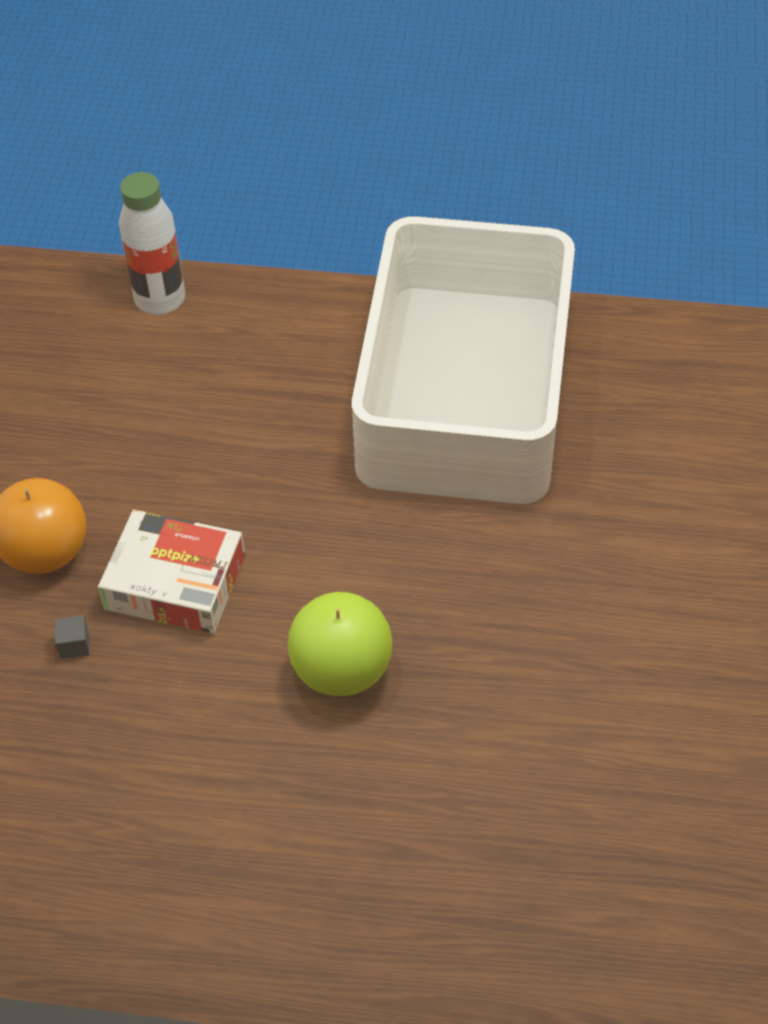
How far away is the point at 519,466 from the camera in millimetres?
1188

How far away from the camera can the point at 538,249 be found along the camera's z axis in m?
1.302

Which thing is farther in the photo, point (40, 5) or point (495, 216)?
point (40, 5)

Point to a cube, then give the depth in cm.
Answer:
(72, 637), 113.4 cm

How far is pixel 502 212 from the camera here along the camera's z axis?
2735 millimetres

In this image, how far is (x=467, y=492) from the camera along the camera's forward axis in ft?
4.007

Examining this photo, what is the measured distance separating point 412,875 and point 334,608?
0.182 metres

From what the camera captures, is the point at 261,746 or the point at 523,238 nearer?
the point at 261,746

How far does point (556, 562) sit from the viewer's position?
3.906 ft

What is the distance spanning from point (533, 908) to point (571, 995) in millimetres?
60

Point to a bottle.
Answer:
(150,245)

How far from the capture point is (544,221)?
8.925ft

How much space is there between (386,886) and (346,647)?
157 millimetres

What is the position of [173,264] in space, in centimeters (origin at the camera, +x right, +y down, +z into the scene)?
(-17.0, -20.0, 131.6)

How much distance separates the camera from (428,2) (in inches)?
121.44

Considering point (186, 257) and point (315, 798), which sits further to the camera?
point (186, 257)

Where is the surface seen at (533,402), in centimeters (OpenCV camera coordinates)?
(11.8, -8.6, 127.9)

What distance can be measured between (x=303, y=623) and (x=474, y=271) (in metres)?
0.384

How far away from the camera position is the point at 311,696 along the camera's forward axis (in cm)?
112.6
